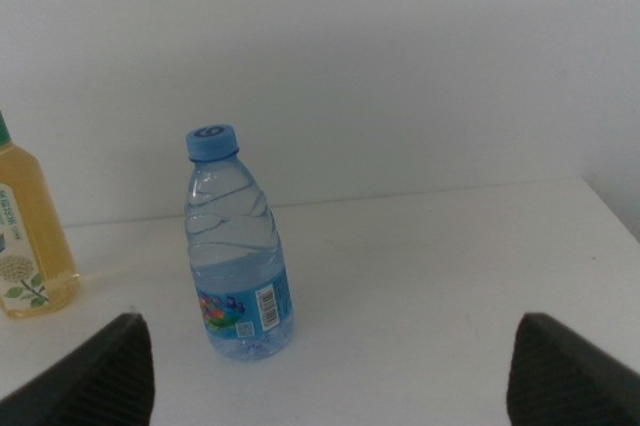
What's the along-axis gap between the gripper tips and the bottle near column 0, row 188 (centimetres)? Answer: 33.8
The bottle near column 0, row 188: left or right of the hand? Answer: left
